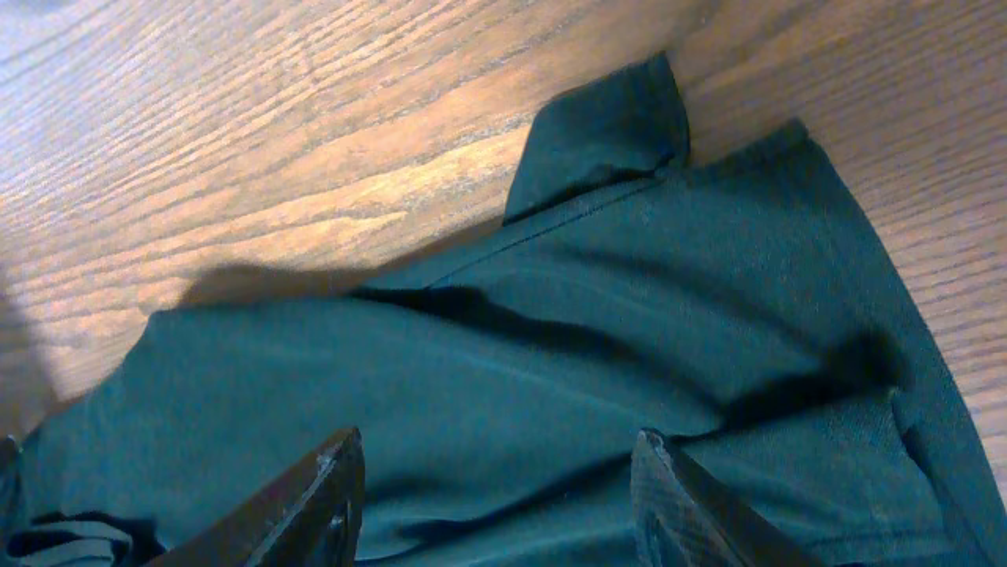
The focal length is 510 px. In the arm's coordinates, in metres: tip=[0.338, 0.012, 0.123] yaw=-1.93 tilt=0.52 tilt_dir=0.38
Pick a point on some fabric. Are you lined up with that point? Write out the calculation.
Fabric: pixel (677, 301)
Spot straight below the gripper: (611, 348)
Gap right in the picture ≈ 0.026 m
Gap up in the picture ≈ 0.021 m
Picture right, in the arm's axes = (cos(yaw), sin(yaw)) = (cos(-1.93), sin(-1.93)) = (-0.352, -0.936)
Picture up, in the arm's axes = (-sin(yaw), cos(yaw)) = (0.936, -0.352)
Move = gap right · picture right + gap up · picture up = 0.026 · (-0.352, -0.936) + 0.021 · (0.936, -0.352) = (0.011, -0.032) m
Goal = tip + move = (0.338, 0.012) + (0.011, -0.032) = (0.349, -0.020) m
Distance to move = √(0.011² + (-0.032)²) = 0.034 m
Lined up (within 0.02 m)? 0.034 ≥ 0.02, so no
